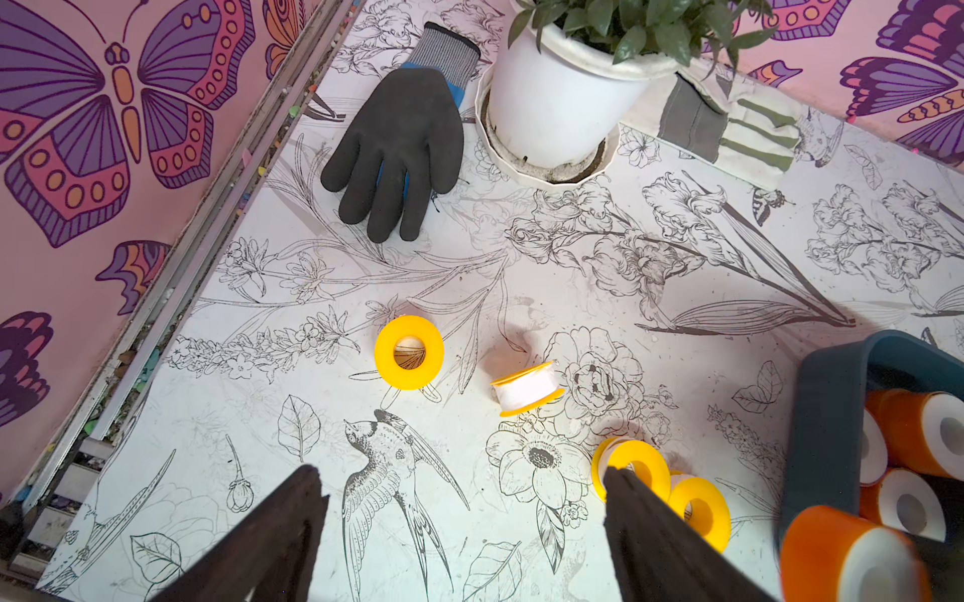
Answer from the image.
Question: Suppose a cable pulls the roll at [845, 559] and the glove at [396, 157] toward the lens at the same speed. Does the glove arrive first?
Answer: no

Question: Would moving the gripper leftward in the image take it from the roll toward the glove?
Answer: yes

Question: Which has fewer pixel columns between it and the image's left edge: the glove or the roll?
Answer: the glove

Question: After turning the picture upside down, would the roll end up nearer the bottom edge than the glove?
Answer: no

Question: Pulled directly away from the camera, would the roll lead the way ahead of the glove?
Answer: no

